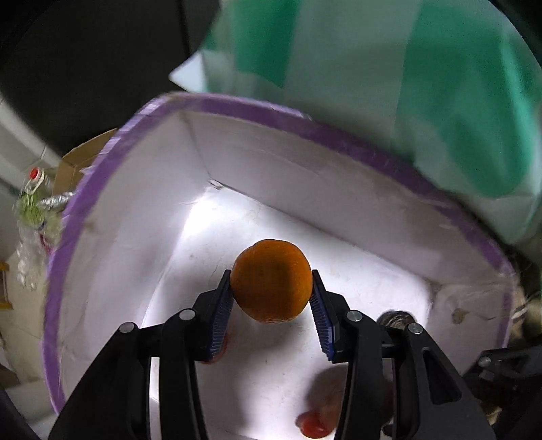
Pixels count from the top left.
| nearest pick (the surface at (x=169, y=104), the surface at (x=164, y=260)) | The surface at (x=169, y=104) |
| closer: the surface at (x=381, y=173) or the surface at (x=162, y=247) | The surface at (x=381, y=173) |
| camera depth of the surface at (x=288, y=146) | 3.4 inches |
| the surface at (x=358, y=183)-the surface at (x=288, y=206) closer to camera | The surface at (x=358, y=183) |
